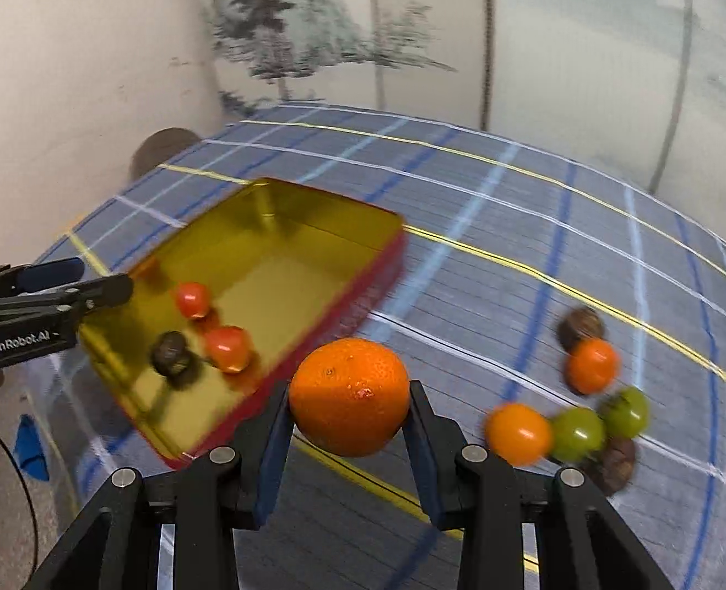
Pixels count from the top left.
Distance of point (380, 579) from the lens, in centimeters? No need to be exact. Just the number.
13
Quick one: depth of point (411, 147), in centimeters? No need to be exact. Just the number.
47
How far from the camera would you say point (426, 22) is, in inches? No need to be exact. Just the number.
29
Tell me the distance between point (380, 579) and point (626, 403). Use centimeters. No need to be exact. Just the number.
18
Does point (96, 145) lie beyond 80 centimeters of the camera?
Yes.
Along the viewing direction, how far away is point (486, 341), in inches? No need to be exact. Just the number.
9
